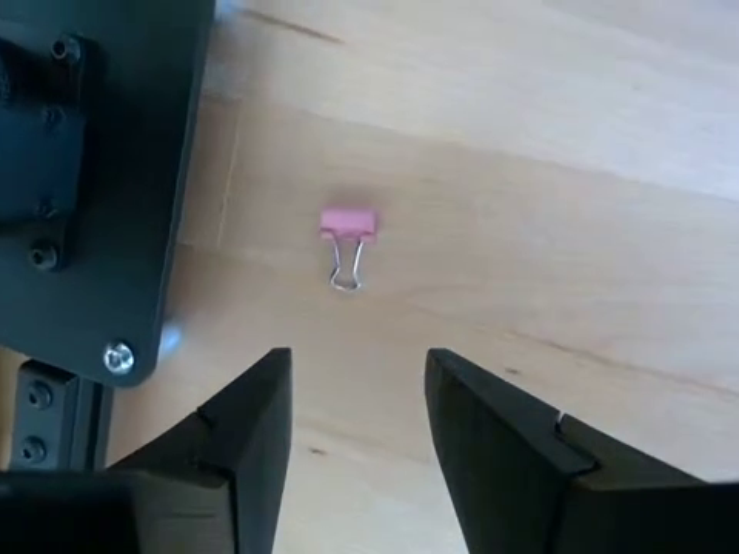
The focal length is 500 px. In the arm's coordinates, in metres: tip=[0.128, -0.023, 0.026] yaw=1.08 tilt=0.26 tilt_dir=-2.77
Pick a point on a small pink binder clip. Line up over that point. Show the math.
Small pink binder clip: pixel (348, 223)
Where the gripper would land: (360, 325)
Gap right in the picture: about -0.004 m
Gap up in the picture: about 0.029 m
Picture right, in the arm's axes = (cos(yaw), sin(yaw)) = (cos(1.08), sin(1.08)) = (0.471, 0.882)
Picture up, in the arm's axes = (-sin(yaw), cos(yaw)) = (-0.882, 0.471)
Move = gap right * picture right + gap up * picture up = -0.004 * (0.471, 0.882) + 0.029 * (-0.882, 0.471) = (-0.027, 0.010) m
Goal = tip + move = (0.128, -0.023) + (-0.027, 0.010) = (0.101, -0.013) m
Length of the move = sqrt((-0.027)^2 + 0.010^2) = 0.029 m
Lined up before moving (within 0.02 m)? 0.029 >= 0.02, so no
